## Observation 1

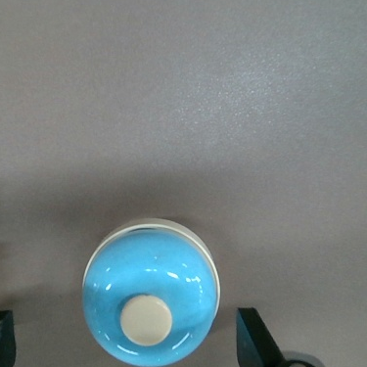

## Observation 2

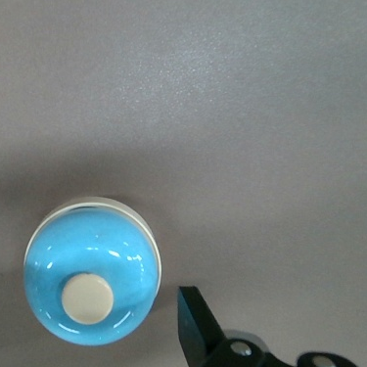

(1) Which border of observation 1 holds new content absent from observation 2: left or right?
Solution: Left
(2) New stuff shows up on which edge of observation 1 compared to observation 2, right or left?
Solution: Left
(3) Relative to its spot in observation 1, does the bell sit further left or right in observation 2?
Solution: Left
